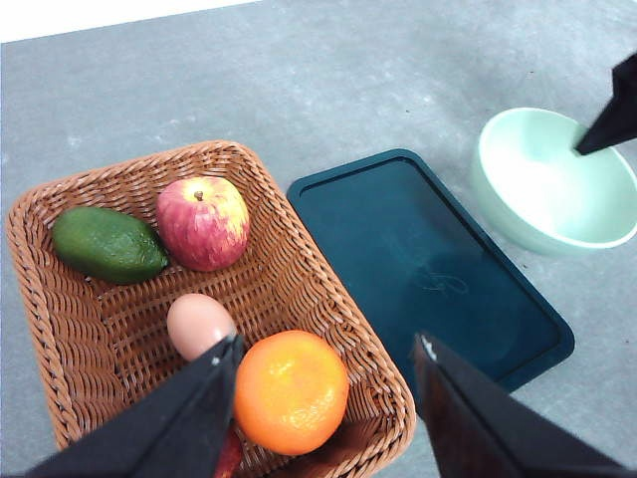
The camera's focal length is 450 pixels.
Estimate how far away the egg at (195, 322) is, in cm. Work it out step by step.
True span ≈ 4.2 cm
Edges: (170, 338), (222, 306)
Span in pixels = sqrt((222 - 170)^2 + (338 - 306)^2) = 61 px
Distance from the camera = focal length * true span / span in pixels = 450 * 4.2 / 61 = 31.0 cm
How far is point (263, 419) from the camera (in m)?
0.274
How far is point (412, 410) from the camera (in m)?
0.288
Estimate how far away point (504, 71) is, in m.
0.654
